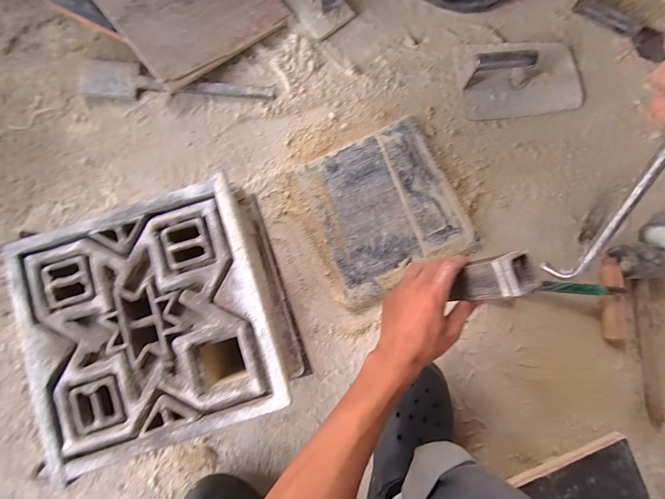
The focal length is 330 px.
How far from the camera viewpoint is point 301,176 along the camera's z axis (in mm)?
555

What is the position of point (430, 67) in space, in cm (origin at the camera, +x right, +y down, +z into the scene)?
(18.0, -33.5, 59.9)

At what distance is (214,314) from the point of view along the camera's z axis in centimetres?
31.0

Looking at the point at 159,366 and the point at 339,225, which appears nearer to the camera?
the point at 159,366

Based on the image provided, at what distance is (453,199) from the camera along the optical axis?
56.2cm

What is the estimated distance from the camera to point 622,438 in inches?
17.89

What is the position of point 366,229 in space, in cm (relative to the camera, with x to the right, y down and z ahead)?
(5.8, -3.3, 55.2)

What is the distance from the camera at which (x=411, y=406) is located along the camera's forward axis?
0.466 meters

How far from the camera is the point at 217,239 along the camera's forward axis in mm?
316

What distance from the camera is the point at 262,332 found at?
30.4cm

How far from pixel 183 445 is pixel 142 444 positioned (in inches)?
10.34

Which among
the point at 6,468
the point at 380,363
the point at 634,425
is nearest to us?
the point at 380,363

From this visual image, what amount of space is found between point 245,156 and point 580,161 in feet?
1.994

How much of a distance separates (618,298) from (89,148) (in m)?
0.927

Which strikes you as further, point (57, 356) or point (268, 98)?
point (268, 98)

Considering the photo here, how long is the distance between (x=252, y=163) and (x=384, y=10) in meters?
0.382

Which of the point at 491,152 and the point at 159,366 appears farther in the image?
the point at 491,152

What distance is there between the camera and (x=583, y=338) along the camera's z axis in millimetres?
561

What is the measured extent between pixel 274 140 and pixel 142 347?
1.322 feet

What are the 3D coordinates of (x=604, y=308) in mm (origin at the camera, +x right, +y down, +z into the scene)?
(458, 99, 549)

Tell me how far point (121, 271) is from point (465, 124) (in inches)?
22.73

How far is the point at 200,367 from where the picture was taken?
311 mm

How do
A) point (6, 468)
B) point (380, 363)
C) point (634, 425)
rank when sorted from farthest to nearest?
1. point (634, 425)
2. point (6, 468)
3. point (380, 363)
